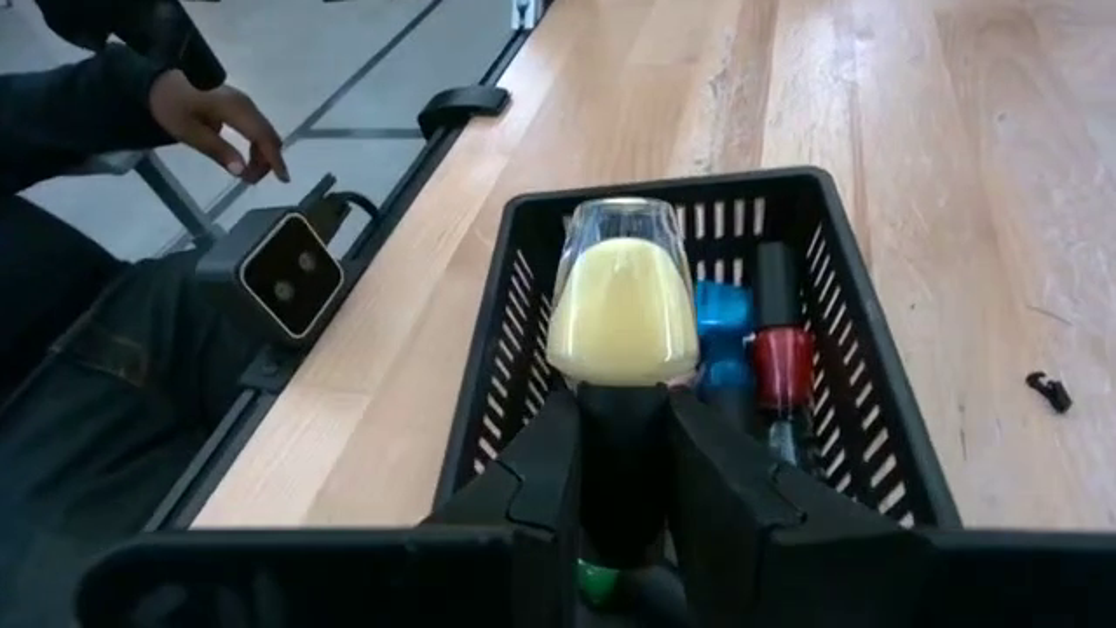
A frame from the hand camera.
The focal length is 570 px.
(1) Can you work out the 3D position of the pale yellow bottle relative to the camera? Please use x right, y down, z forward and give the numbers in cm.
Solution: [1.0, 0.4, 9.3]
